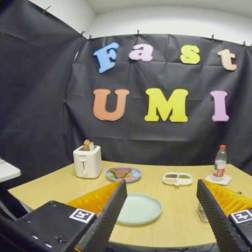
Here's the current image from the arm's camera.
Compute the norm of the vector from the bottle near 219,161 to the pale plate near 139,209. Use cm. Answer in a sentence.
The Euclidean distance from the bottle near 219,161 to the pale plate near 139,209 measures 47.5 centimeters.
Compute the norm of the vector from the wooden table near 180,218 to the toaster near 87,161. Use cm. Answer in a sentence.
The Euclidean distance from the wooden table near 180,218 to the toaster near 87,161 measures 50.8 centimeters.
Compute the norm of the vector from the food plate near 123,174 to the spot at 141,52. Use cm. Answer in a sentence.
The Euclidean distance from the food plate near 123,174 to the spot at 141,52 measures 113.1 centimeters.
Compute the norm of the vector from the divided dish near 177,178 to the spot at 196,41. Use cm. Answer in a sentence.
The Euclidean distance from the divided dish near 177,178 to the spot at 196,41 measures 136.3 centimeters.
